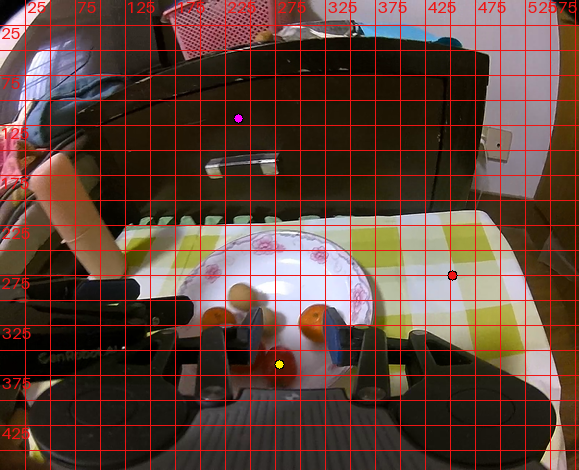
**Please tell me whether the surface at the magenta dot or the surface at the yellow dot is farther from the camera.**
surface at the magenta dot

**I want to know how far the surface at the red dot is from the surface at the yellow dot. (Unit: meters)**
0.190

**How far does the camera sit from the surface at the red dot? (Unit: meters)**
0.240

